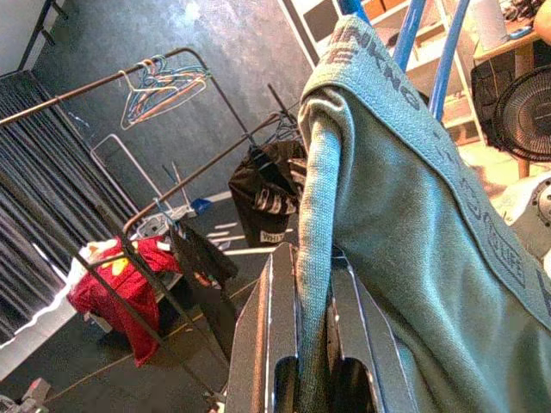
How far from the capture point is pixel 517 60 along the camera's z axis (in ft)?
3.41

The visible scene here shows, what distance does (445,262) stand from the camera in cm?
12.7

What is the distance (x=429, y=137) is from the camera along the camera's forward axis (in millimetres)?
124

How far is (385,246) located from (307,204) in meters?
0.04

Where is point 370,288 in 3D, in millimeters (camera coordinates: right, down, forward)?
(29, 26, 109)

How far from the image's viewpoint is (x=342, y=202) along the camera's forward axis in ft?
0.33

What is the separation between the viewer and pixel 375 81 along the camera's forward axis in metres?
0.11

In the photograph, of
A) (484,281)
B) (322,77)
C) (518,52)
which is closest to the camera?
(322,77)

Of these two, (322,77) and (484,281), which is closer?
(322,77)

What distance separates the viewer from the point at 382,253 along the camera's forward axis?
106 millimetres

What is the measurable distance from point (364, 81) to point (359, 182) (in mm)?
35

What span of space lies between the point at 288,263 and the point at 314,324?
0.058 feet

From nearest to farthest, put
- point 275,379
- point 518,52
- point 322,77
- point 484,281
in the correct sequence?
point 275,379, point 322,77, point 484,281, point 518,52

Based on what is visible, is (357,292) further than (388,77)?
No

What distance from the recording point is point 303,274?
0.262 ft

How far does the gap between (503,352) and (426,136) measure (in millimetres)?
82

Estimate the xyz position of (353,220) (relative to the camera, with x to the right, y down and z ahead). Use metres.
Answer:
(0.022, 0.005, 0.104)

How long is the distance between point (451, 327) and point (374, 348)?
0.05 m

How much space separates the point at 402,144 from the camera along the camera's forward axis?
0.333ft

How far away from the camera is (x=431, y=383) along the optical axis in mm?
104

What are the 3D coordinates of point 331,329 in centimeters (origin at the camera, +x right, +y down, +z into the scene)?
(1.1, 2.6, 7.3)

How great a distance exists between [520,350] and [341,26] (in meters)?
0.14

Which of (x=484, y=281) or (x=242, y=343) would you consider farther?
(x=484, y=281)
